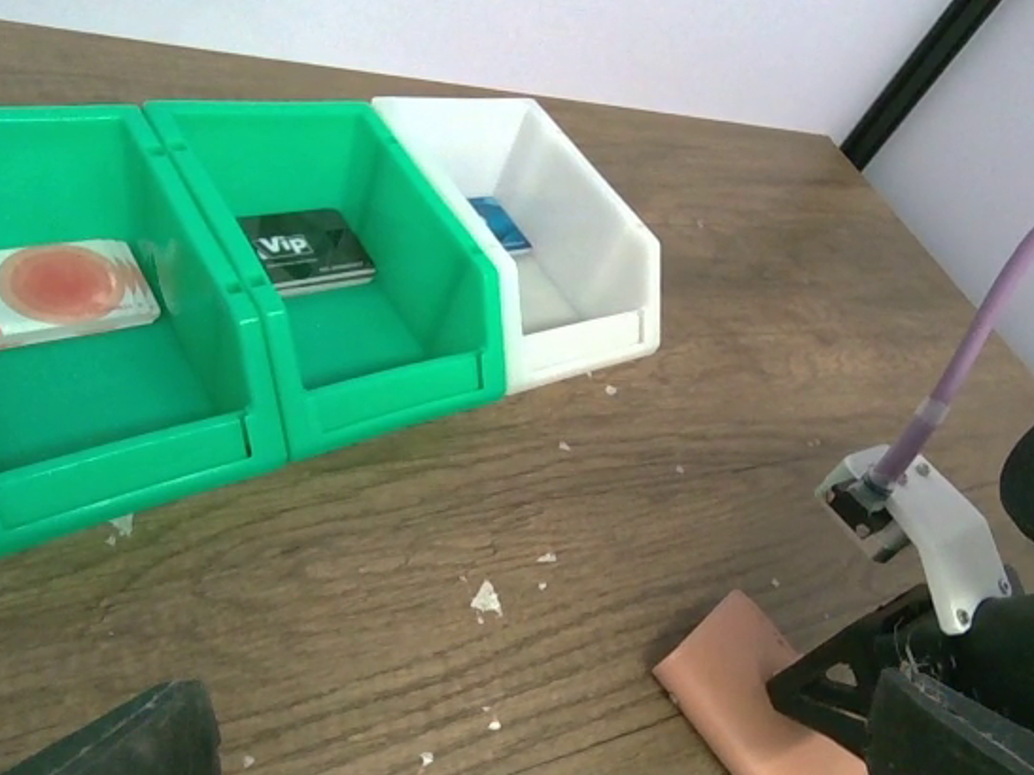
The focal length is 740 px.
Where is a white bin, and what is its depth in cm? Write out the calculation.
Pixel: (583, 293)
Edges: (481, 99), (607, 366)
Size in pixels = √((607 − 481)² + (366 − 99)²) = 295 px
Physical size ≈ 18.8 cm
Distance = focal length × physical size ÷ size in pixels = 740 × 18.8 ÷ 295 = 47.2 cm
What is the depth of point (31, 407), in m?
0.318
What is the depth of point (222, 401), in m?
0.333
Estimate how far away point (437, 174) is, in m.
0.396
